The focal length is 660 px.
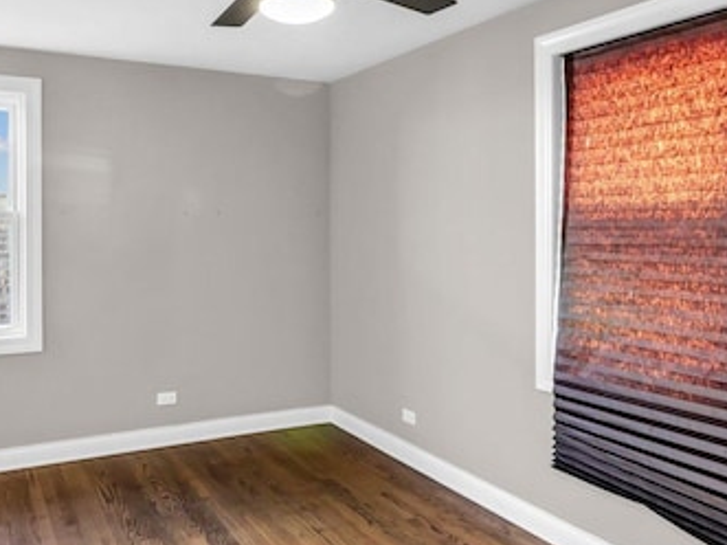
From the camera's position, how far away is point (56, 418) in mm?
3873

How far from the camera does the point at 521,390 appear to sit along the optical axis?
3.35 m

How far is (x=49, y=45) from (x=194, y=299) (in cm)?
180

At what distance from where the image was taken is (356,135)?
178 inches

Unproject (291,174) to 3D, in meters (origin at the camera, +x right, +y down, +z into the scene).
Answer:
(-0.53, -0.70, 4.66)

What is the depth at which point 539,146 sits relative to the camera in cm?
317

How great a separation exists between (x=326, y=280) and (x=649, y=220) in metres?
2.52

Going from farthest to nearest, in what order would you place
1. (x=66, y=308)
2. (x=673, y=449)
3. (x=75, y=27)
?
(x=66, y=308), (x=75, y=27), (x=673, y=449)

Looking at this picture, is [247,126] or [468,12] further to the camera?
[247,126]

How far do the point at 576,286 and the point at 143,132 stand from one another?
2726 mm

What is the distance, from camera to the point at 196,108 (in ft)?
13.9

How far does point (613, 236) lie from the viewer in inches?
115

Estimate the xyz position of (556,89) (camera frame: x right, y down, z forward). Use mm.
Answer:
(872, -849, 3119)

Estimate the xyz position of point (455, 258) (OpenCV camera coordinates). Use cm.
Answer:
(49, -9, 373)

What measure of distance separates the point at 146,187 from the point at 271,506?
209 centimetres

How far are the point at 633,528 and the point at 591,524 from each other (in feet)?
0.68

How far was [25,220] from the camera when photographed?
12.2 ft

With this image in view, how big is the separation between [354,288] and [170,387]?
142cm

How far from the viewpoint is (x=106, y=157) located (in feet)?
12.9

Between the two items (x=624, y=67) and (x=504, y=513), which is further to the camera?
(x=504, y=513)

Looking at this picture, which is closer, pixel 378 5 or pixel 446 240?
pixel 378 5

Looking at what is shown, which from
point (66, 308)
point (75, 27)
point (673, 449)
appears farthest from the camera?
point (66, 308)

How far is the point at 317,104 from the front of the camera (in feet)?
15.6
